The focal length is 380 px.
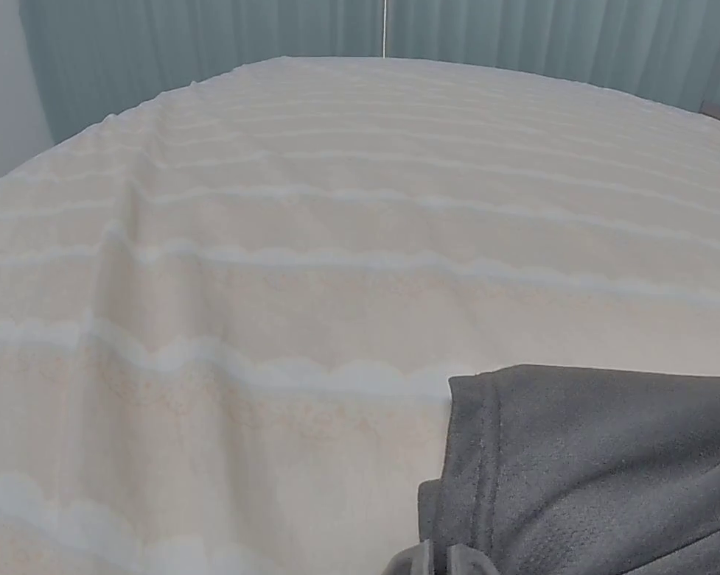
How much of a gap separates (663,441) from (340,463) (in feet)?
0.362

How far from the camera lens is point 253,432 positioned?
0.405 feet

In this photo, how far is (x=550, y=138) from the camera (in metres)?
0.402

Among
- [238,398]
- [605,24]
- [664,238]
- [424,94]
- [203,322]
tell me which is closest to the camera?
[238,398]

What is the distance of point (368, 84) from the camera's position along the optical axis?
0.647m

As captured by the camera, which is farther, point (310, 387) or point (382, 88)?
point (382, 88)

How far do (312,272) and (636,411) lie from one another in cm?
15.7

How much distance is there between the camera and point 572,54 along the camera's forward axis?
1.214 meters

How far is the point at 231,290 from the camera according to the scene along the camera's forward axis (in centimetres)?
18.7

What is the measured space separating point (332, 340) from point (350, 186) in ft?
0.501

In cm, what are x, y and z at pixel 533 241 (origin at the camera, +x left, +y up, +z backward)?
(-10.2, 3.1, -21.6)

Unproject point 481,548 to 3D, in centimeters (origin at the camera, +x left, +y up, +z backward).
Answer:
(-3.0, -6.9, -8.2)

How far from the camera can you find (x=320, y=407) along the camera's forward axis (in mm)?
131

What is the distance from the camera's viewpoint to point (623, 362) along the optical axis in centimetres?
13.7

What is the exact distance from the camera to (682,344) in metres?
0.143

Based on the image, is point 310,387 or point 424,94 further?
point 424,94

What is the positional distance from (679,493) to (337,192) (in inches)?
10.05

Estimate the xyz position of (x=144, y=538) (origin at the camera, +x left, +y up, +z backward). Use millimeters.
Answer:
(67, -69, -92)

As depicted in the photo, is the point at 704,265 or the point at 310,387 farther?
the point at 704,265

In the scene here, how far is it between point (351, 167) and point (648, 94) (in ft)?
5.332

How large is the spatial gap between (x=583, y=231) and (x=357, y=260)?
15.1cm

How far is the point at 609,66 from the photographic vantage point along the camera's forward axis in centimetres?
120.3

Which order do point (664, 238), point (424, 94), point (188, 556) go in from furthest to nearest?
point (424, 94) → point (664, 238) → point (188, 556)
